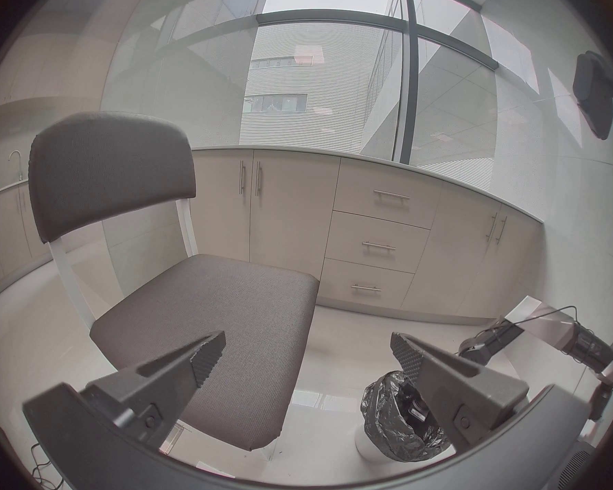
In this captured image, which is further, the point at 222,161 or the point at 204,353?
the point at 222,161

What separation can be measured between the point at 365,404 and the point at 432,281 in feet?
2.273

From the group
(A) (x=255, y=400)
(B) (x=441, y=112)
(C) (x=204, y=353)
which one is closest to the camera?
(C) (x=204, y=353)

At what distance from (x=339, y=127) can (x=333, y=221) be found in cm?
73.9

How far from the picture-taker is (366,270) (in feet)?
2.640

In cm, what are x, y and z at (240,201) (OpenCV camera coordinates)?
(-30.2, -20.1, 77.7)

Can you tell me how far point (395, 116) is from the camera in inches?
37.20

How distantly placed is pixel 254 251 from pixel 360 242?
1.671 ft

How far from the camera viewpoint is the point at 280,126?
1.087 meters

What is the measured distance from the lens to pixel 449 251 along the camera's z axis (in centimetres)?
69.8

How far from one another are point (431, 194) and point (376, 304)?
58.9 cm

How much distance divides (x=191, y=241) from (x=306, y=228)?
1.537ft

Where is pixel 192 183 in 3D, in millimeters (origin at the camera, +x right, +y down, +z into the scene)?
(-299, -164, 404)

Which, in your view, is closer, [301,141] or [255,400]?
[255,400]

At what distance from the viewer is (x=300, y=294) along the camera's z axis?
1.174 ft

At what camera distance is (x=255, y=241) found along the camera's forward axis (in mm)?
843

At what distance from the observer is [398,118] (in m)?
0.938

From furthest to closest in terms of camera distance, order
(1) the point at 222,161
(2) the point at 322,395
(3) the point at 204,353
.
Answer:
(1) the point at 222,161
(2) the point at 322,395
(3) the point at 204,353

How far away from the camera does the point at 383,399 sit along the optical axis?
29.2cm

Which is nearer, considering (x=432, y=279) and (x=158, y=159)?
(x=158, y=159)

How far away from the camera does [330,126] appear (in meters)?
1.038

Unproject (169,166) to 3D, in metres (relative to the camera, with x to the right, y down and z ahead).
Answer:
(-0.308, -0.178, 0.319)

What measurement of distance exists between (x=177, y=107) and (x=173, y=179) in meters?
0.638
